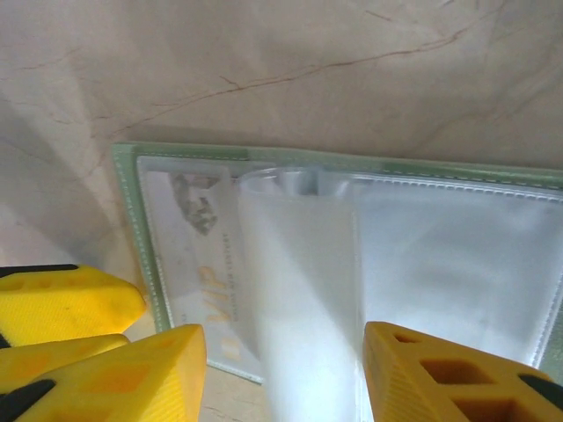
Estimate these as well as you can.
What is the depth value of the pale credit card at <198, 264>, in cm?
13 centimeters from the camera.
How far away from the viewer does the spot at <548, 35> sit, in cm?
Close to 7 centimeters.
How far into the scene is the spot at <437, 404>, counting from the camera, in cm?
It's roughly 5 centimeters from the lens.
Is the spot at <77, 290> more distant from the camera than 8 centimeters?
Yes
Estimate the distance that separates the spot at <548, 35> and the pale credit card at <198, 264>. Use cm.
Roughly 12 centimeters.
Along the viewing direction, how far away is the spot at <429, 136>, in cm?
Close to 9 centimeters.
